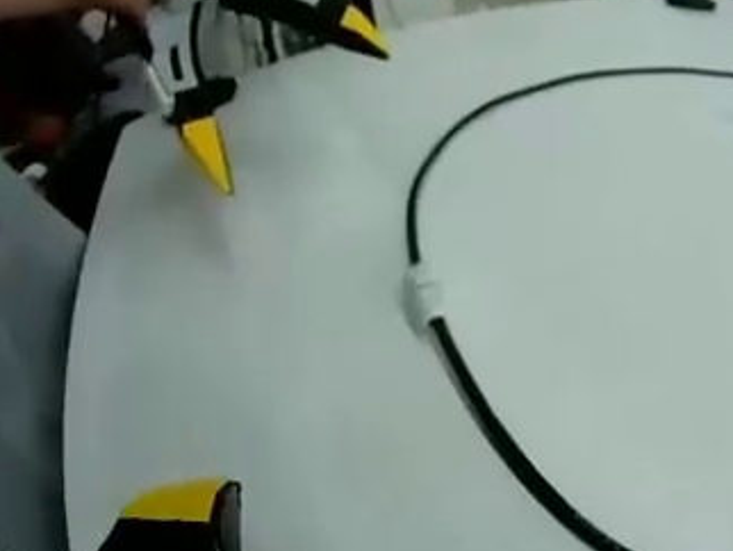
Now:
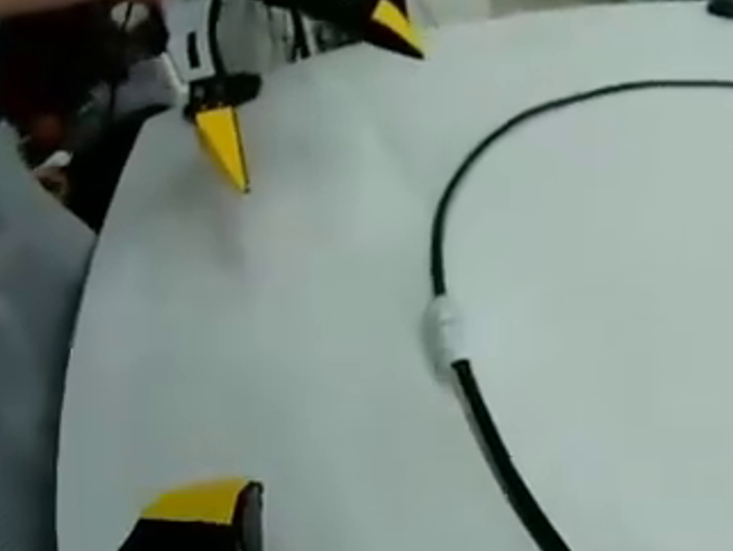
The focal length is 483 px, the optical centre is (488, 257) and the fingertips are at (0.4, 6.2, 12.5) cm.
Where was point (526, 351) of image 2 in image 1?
[503, 320]
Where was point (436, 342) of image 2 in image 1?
[414, 304]
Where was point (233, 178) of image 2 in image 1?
[217, 182]
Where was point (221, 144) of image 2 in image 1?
[206, 151]
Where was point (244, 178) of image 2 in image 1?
[228, 182]
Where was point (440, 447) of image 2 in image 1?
[424, 404]
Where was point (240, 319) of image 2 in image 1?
[226, 315]
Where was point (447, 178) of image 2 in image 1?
[418, 165]
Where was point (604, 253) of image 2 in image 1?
[567, 225]
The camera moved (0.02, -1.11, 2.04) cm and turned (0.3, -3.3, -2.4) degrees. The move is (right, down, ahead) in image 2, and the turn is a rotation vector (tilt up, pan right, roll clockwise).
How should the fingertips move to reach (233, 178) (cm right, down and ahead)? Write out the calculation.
In image 1: (217, 182)
Lens distortion: too large to triangulate
Depth ≈ 22.4 cm
Right of the camera ≈ -13.3 cm
Down from the camera ≈ -4.1 cm
From the fingertips = (right, down, depth) - fingertips = (-13.3, -4.1, 22.4) - (0.4, 6.2, 12.5) = (-13.7, -10.3, 9.9) cm
Between the fingers? no
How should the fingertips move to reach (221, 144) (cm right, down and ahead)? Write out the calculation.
In image 1: (206, 151)
Lens distortion: too large to triangulate
Depth ≈ 21.8 cm
Right of the camera ≈ -13.8 cm
Down from the camera ≈ -5.8 cm
From the fingertips = (right, down, depth) - fingertips = (-13.8, -5.8, 21.8) - (0.4, 6.2, 12.5) = (-14.2, -12.0, 9.3) cm
Between the fingers? no
